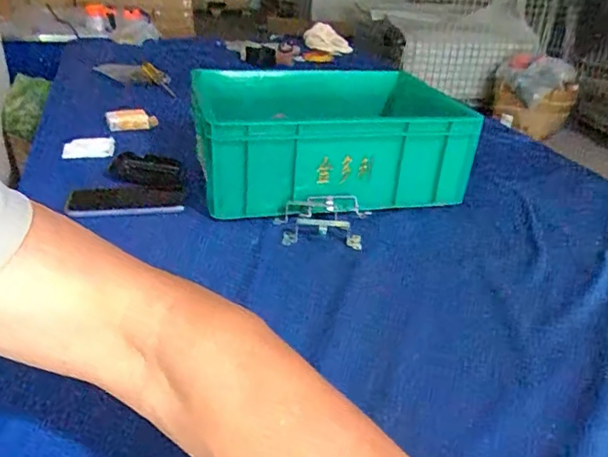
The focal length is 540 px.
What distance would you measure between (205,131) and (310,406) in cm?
52.5

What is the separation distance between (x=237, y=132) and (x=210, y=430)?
1.590 feet

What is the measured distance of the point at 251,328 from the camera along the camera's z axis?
0.970 feet

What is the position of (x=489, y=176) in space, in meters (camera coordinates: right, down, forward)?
(0.289, -0.081, 0.834)

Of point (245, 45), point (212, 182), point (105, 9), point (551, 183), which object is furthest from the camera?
point (105, 9)

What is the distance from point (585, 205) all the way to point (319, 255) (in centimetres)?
42.0

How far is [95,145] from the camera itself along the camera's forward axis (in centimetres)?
96.0

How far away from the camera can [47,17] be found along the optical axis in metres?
2.160

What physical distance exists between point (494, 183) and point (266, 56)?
103.6cm

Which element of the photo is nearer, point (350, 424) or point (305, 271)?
point (350, 424)

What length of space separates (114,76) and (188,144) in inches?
10.59

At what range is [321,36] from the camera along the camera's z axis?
1.946 m

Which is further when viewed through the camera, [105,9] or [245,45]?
[105,9]

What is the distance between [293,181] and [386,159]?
0.454 ft

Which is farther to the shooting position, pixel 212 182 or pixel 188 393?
pixel 212 182

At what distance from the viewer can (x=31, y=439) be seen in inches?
16.60

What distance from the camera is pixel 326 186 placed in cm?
78.3

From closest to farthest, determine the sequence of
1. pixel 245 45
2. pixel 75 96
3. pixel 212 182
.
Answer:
pixel 212 182 < pixel 75 96 < pixel 245 45

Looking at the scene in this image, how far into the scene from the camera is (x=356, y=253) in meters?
0.736

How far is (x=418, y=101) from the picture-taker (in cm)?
99.6

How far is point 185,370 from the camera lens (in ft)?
0.921

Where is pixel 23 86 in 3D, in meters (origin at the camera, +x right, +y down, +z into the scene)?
(-0.826, -0.417, 1.575)

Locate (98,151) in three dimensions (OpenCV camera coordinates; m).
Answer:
(-0.367, -0.137, 0.958)
